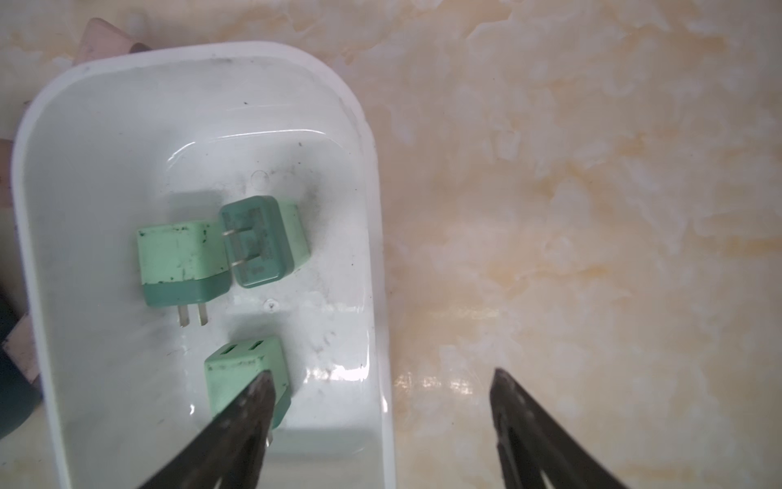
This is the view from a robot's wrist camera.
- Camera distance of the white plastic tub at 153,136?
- 17.0cm.
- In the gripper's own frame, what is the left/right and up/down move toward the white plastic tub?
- Left 14.6cm, up 6.5cm.
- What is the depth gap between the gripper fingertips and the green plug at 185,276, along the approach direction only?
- 7.0cm.
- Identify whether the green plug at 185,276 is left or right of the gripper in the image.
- Left.
